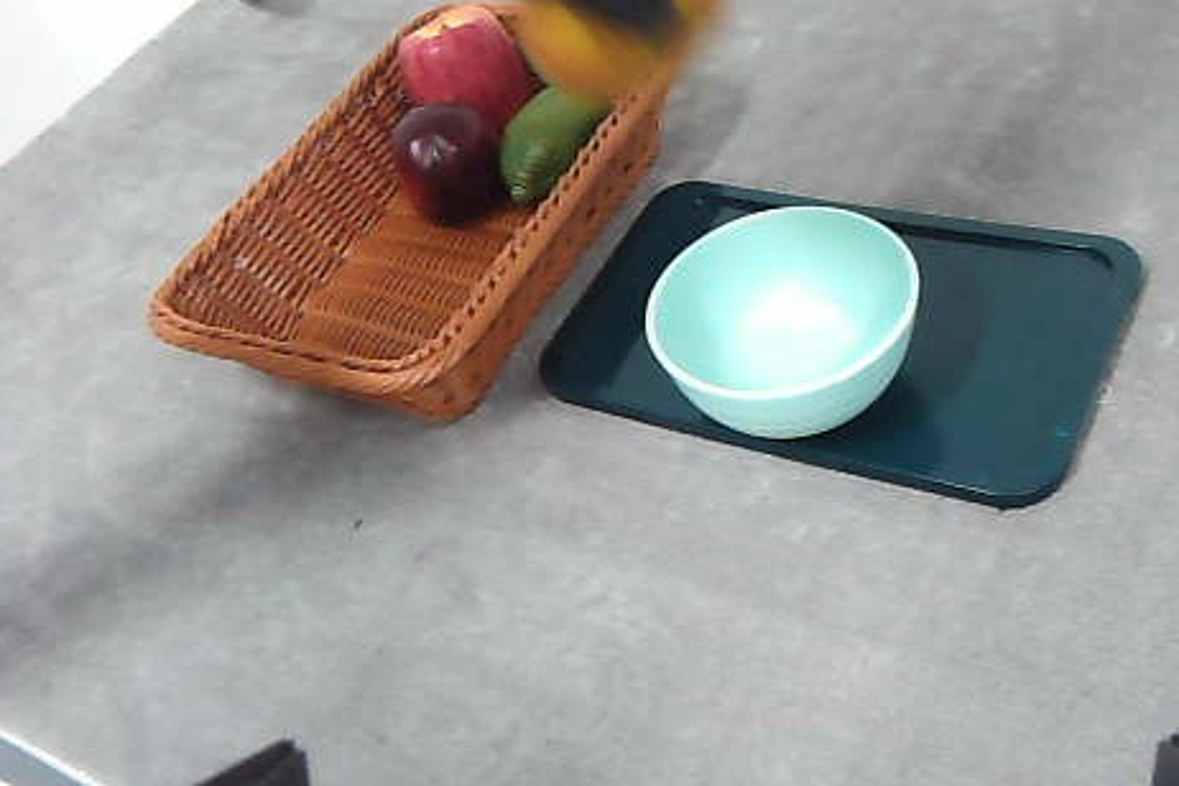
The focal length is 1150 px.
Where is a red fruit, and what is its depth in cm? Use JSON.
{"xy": [445, 146], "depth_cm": 62.1}
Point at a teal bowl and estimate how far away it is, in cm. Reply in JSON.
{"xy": [779, 322], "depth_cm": 55.4}
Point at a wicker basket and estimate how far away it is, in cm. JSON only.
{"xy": [320, 284], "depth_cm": 65.6}
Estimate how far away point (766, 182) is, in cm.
64.7
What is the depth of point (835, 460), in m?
0.51
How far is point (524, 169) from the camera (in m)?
0.62
